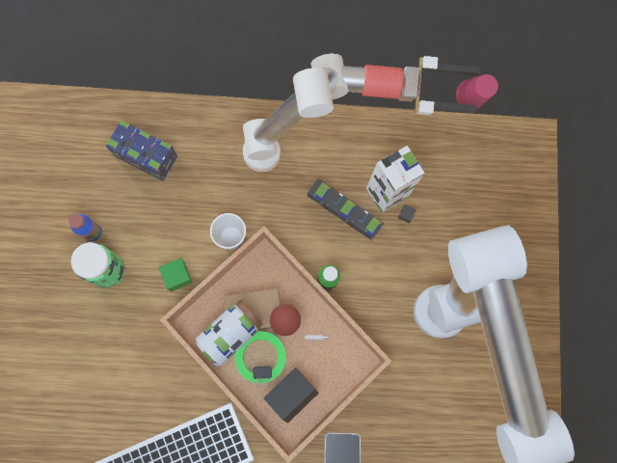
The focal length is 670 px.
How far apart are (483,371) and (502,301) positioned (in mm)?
467

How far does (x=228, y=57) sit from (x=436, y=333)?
1.38 meters

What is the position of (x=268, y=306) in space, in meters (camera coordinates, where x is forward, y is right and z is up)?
(1.464, -0.087, -0.163)

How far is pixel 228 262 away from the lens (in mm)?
1454

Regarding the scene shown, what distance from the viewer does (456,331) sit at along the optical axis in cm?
147.8

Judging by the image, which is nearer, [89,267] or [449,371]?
[89,267]

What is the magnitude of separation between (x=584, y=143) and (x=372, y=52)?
820 millimetres

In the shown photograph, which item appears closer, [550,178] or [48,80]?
[550,178]

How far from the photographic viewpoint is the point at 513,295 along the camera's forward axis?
108.9 cm

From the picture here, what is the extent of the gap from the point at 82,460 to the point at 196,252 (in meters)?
0.51

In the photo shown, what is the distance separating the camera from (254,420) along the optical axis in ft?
4.56

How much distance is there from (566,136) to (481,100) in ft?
3.78

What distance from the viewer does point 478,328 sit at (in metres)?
1.52

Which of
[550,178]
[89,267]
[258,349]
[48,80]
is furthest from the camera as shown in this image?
[48,80]

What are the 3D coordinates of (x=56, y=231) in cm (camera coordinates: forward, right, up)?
(153.2, -57.5, -0.1)

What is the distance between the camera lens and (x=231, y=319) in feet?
4.53

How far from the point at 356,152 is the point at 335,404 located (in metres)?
0.58

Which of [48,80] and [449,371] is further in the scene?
[48,80]

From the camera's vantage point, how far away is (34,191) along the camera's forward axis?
1.55m

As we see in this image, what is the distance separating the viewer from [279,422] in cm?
146.0

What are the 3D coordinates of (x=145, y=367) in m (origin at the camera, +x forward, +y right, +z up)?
(1.478, -0.360, -0.298)

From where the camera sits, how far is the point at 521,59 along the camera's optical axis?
7.999 feet

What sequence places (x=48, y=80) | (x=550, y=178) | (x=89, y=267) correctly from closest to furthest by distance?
(x=89, y=267)
(x=550, y=178)
(x=48, y=80)
